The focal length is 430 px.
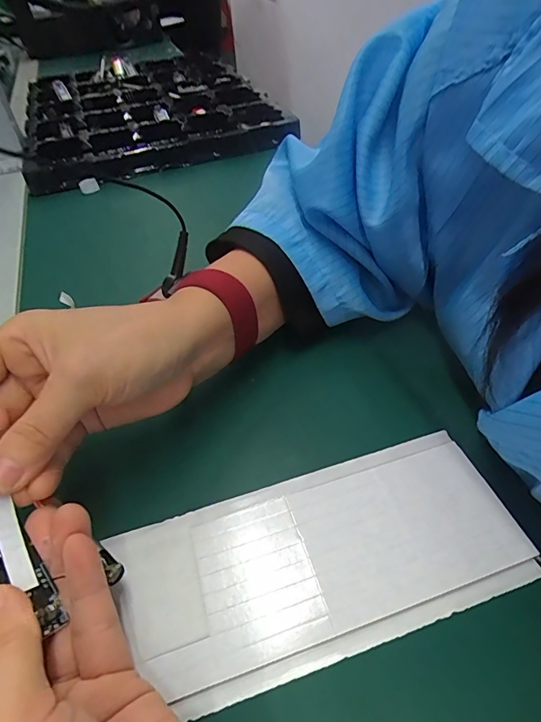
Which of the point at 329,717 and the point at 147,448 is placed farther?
the point at 147,448

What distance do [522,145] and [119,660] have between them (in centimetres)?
25.0

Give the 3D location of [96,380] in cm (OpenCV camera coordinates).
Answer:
(-7.4, 0.8, 18.4)

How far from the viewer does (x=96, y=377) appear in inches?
7.26

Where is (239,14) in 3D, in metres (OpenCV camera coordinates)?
(-0.143, -1.615, 2.024)

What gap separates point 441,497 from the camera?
216 millimetres

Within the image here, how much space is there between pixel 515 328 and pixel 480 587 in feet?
0.378

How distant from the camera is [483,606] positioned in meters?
0.186

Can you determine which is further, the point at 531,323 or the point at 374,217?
the point at 374,217

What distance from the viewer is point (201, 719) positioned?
16.4 centimetres

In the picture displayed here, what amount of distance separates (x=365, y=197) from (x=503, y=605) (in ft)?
0.713

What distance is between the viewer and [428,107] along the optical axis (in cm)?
22.4

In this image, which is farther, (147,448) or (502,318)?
(147,448)

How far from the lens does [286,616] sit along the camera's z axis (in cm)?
18.4

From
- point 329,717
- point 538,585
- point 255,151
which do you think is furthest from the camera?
point 255,151

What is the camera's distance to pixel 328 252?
0.276 meters

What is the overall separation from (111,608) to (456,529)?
153mm

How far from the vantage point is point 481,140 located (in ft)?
0.645

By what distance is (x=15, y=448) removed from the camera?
17.2 cm

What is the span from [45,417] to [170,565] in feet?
0.289

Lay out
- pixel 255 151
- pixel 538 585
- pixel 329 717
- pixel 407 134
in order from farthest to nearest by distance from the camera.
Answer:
pixel 255 151
pixel 407 134
pixel 538 585
pixel 329 717

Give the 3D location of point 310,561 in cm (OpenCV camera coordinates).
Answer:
(1.8, 9.2, 19.9)

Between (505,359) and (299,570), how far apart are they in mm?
135
